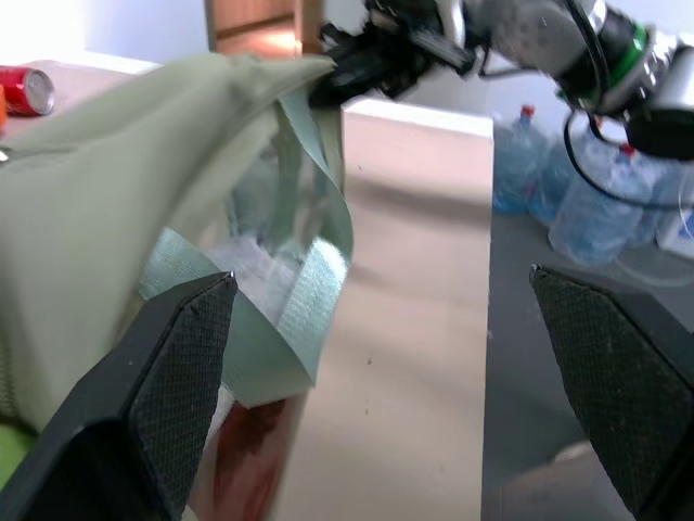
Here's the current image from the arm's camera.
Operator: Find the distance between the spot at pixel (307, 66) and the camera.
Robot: about 21.3 centimeters
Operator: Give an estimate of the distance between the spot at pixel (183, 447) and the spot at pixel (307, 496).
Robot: about 14.4 centimeters
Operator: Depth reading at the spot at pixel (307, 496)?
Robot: about 19.2 centimeters
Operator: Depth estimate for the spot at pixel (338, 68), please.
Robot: about 24.9 centimeters
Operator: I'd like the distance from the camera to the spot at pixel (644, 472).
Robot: about 6.5 centimeters
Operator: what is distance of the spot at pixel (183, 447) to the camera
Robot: about 7.0 centimeters
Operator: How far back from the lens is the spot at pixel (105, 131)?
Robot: about 14.5 centimeters
